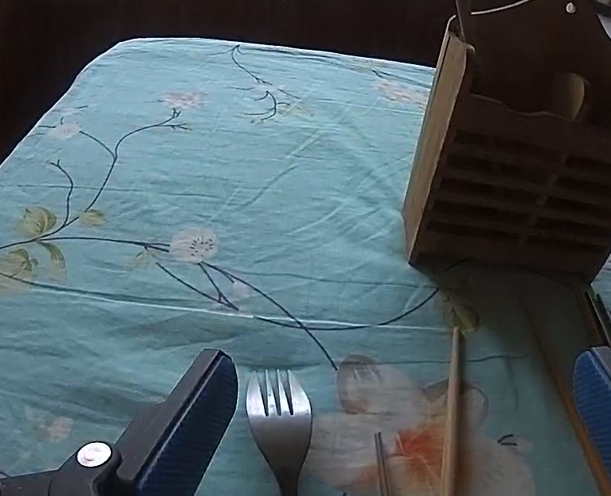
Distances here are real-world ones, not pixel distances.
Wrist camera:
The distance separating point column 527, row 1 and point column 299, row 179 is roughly 20.2 centimetres.
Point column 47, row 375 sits 21.4 centimetres from the camera.
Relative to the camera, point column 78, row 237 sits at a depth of 28.8 centimetres.
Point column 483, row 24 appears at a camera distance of 25.9 centimetres.
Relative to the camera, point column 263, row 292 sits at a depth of 27.4 centimetres.
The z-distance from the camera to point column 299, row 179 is 35.9 centimetres.
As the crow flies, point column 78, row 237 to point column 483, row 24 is 28.3 centimetres.
